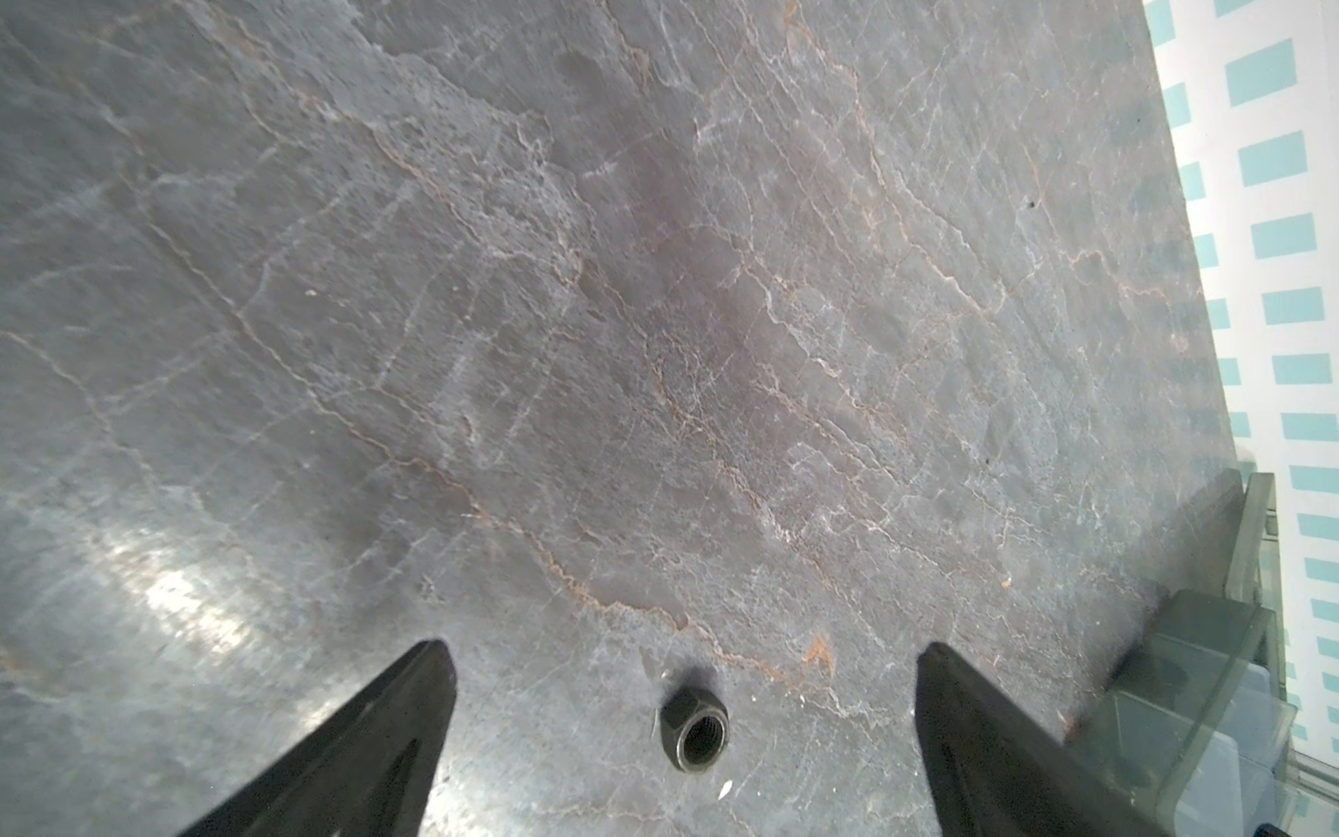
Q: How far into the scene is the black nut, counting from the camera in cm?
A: 15.3
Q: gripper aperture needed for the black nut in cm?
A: 2.4
